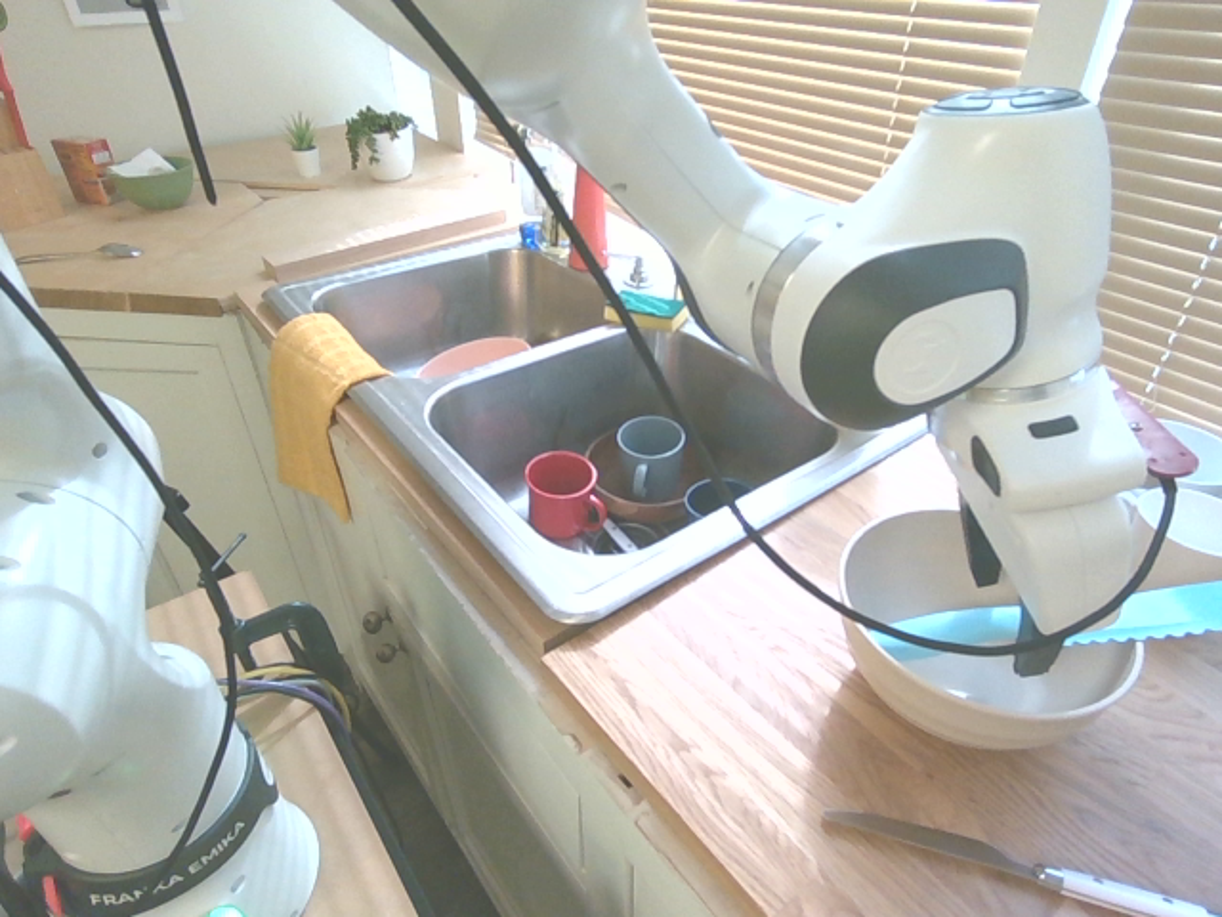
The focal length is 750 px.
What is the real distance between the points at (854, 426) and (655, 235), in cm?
14.9
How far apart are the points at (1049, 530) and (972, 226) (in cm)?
15.1
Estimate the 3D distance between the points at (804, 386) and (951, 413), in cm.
11.0
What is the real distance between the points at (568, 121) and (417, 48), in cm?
9.0
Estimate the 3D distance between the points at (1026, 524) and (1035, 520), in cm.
0.5
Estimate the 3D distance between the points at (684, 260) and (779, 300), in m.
0.09
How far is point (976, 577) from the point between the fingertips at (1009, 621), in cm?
4.1
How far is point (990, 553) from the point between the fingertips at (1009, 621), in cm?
4.9
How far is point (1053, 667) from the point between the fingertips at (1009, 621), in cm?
4.9
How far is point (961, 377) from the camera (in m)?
0.33
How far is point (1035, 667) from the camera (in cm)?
47.4
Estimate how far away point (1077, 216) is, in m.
0.33
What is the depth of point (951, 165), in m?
0.32
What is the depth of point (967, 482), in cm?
47.9
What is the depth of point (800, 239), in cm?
34.9
